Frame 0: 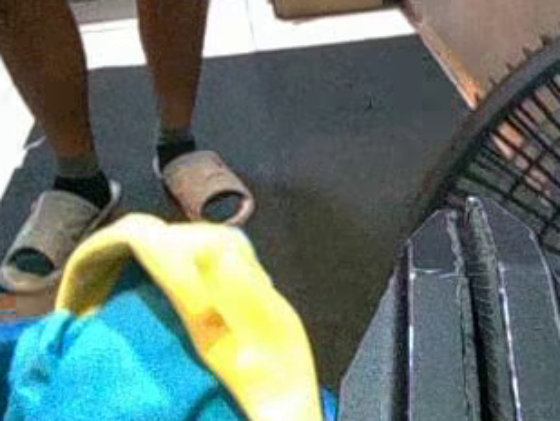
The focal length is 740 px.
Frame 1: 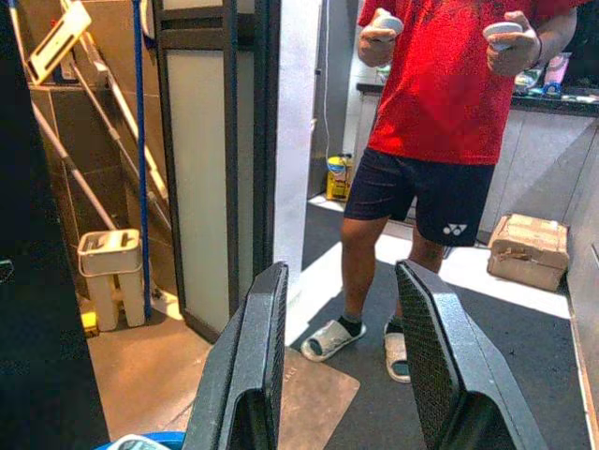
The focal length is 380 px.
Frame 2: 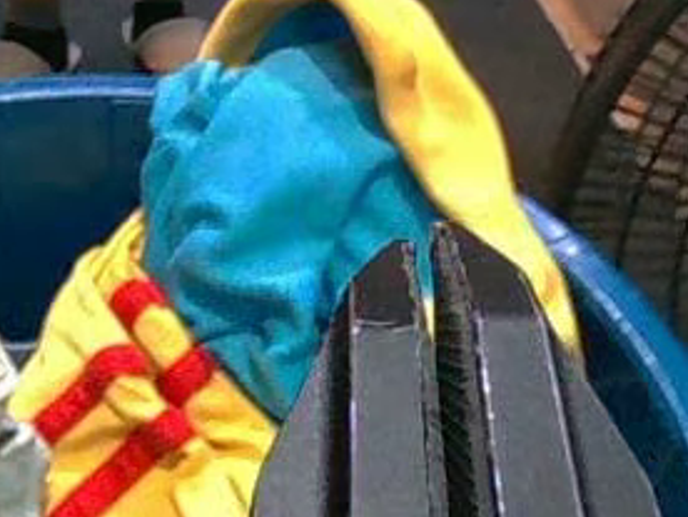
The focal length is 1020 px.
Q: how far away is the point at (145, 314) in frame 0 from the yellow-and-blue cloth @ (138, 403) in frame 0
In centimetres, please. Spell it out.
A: three centimetres
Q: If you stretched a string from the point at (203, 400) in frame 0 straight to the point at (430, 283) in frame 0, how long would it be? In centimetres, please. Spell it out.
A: twenty-one centimetres
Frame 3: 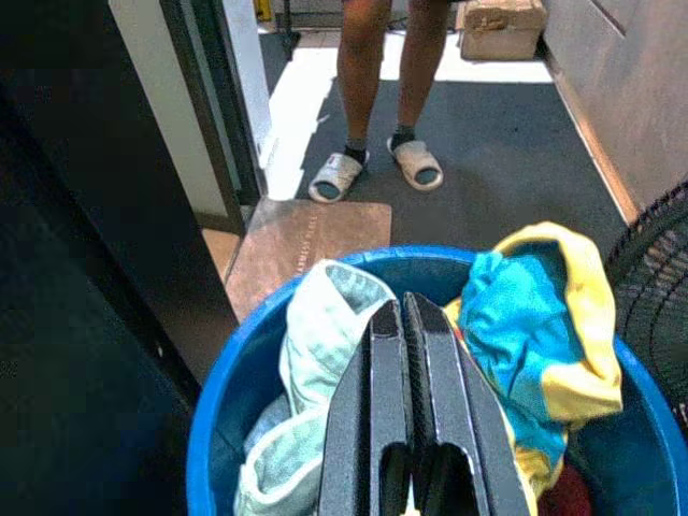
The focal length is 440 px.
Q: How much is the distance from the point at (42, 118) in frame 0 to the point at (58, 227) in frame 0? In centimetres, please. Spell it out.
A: seventeen centimetres
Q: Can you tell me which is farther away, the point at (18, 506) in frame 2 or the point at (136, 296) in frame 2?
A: the point at (136, 296) in frame 2
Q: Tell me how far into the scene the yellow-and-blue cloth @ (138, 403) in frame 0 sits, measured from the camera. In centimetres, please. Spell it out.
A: twenty-eight centimetres
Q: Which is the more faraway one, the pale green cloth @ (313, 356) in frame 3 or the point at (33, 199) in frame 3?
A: the pale green cloth @ (313, 356) in frame 3
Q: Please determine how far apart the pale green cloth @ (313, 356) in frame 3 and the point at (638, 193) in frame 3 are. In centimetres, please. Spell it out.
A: one hundred seventeen centimetres
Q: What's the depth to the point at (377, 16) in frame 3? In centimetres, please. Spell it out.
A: ninety-eight centimetres
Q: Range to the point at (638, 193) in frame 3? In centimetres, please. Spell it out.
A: one hundred fourteen centimetres
